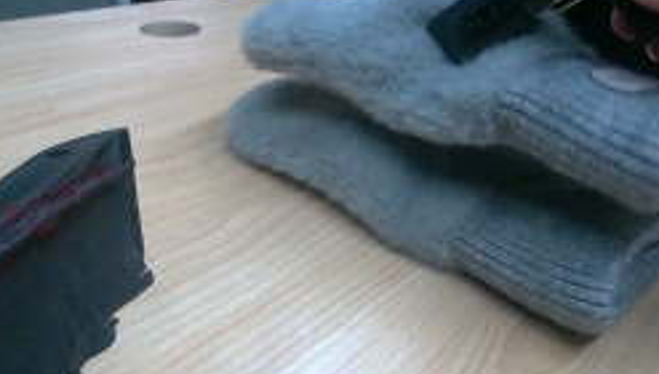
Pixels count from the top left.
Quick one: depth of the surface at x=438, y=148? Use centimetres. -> 25.3
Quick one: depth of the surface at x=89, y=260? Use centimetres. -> 7.7
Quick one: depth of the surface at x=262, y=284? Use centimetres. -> 22.3
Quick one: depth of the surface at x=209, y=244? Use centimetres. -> 24.2
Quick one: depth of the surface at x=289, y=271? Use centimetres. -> 23.0
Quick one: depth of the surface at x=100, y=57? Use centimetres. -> 42.0
